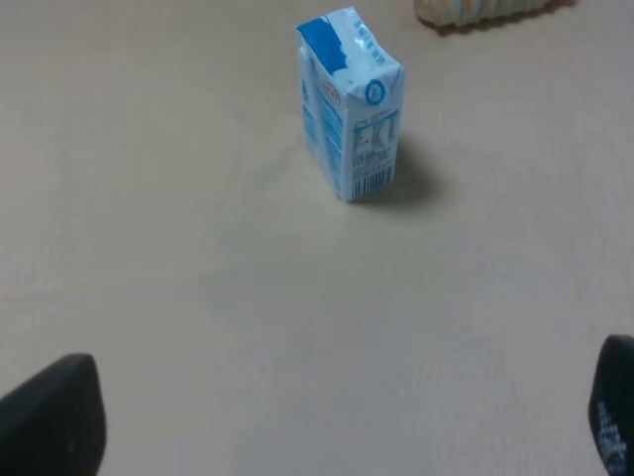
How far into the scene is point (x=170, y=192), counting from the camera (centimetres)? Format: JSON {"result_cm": 41.9}
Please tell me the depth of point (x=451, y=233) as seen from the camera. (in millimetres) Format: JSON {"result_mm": 406}
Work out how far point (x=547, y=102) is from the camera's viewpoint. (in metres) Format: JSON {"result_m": 0.468}
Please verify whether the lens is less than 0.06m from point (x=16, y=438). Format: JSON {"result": false}
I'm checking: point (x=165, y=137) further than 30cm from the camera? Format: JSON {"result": true}
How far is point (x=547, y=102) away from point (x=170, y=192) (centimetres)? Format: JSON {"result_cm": 29.3}
